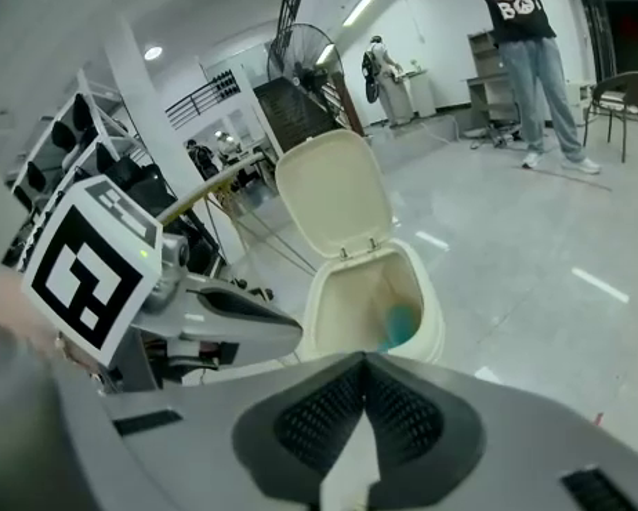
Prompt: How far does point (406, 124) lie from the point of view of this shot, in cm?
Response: 259

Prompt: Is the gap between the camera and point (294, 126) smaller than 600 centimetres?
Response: yep

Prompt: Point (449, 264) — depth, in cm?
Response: 75

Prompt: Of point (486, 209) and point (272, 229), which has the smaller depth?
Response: point (486, 209)

